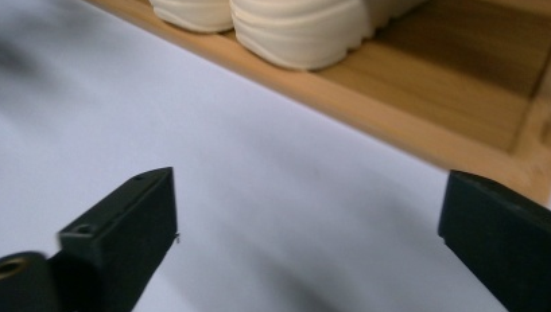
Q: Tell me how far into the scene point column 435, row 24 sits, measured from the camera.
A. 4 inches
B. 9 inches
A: B
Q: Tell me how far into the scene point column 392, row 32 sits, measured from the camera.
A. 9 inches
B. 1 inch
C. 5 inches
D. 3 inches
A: A
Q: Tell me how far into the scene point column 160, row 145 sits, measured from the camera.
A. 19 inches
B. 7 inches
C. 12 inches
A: B
